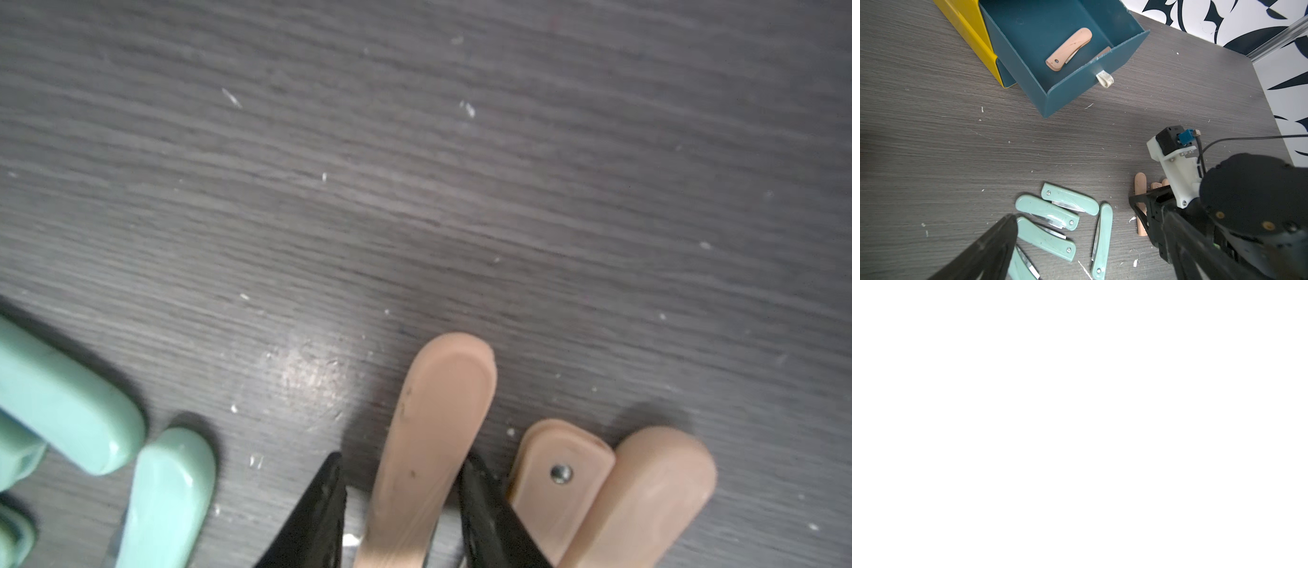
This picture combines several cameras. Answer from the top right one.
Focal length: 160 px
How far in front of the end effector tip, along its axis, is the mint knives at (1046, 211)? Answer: The fingertips would draw even with the mint knives at (1046, 211) after a forward move of 9.8 centimetres.
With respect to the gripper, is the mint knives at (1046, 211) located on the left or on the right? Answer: Measured against the claw, the mint knives at (1046, 211) lies left.
